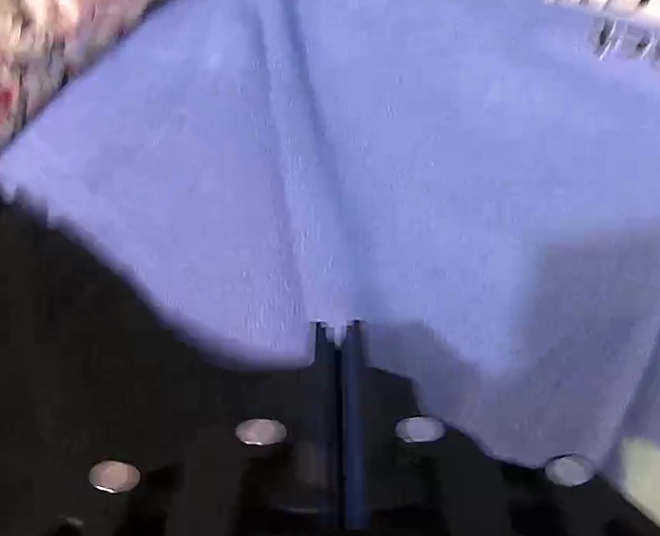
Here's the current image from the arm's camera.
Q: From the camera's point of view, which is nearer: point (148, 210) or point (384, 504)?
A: Point (384, 504)
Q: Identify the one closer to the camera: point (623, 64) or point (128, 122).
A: Point (623, 64)
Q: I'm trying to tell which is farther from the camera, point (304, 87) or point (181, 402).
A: Point (304, 87)
